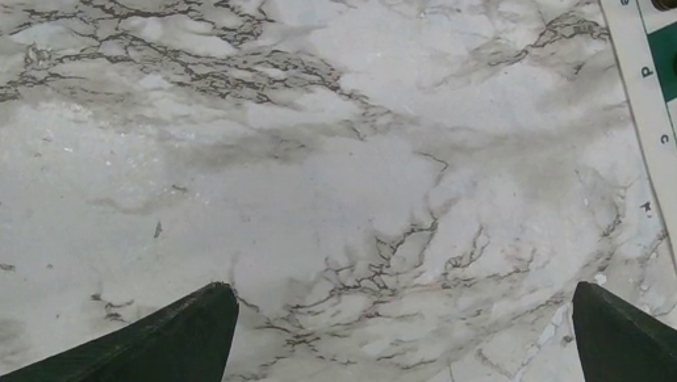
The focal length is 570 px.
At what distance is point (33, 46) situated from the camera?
23.4 cm

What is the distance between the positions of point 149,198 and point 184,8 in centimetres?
7.7

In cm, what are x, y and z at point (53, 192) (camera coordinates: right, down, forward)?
(-10.9, 0.1, 24.0)

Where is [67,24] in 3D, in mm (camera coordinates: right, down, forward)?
(-100, -62, 235)

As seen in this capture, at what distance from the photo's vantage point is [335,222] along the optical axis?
259mm

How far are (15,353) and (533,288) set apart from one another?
22.9cm

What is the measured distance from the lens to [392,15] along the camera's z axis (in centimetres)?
25.4

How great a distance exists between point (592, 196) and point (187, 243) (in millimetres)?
196

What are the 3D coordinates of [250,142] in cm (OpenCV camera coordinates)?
(-3.6, -2.0, 25.0)

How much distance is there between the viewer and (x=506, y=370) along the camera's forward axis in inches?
11.02

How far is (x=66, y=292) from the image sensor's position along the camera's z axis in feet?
0.801

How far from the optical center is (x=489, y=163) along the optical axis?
0.878 ft

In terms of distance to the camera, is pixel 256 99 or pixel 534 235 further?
pixel 534 235

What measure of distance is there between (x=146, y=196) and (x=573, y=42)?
0.679ft

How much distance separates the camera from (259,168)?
0.251 meters

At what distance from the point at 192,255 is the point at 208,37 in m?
0.090

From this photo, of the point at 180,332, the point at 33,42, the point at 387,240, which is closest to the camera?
the point at 180,332

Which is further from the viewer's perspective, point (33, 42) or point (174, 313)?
point (33, 42)

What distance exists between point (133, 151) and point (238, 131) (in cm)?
4.1

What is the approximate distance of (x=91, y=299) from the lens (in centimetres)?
24.6

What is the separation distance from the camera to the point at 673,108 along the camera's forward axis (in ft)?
0.919

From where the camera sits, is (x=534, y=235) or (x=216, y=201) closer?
(x=216, y=201)

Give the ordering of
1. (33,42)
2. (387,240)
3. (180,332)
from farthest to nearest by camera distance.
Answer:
1. (387,240)
2. (33,42)
3. (180,332)
